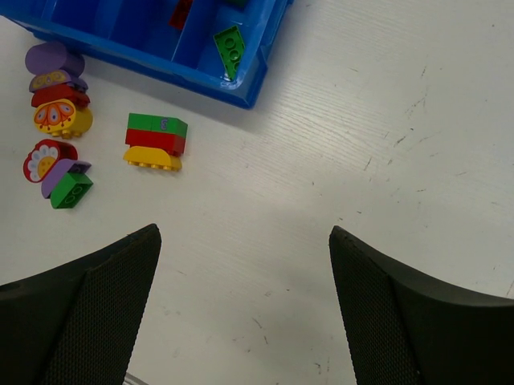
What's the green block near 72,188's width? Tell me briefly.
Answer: Just about 3.5 centimeters.
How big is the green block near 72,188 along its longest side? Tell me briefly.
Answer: Roughly 5.4 centimeters at its longest.
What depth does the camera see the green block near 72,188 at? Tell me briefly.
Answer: About 39.5 centimeters.
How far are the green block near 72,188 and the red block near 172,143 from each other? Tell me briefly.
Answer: Roughly 14.6 centimeters in a straight line.
